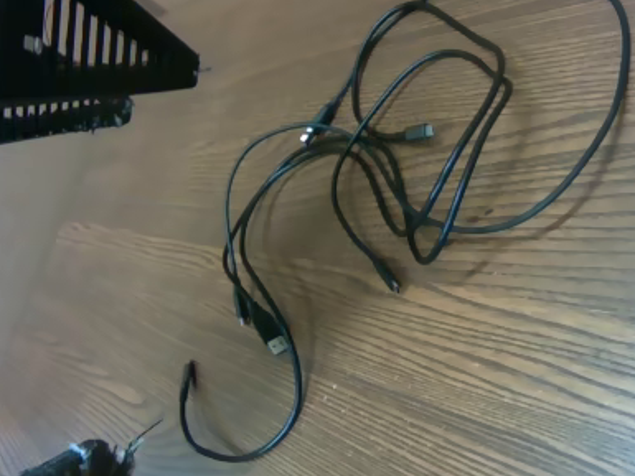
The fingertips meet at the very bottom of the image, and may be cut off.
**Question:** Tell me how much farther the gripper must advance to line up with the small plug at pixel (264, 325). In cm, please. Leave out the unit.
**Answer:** 30.0

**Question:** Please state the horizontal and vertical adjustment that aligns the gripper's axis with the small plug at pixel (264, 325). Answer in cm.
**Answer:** 10.6 to the left / 14.2 down

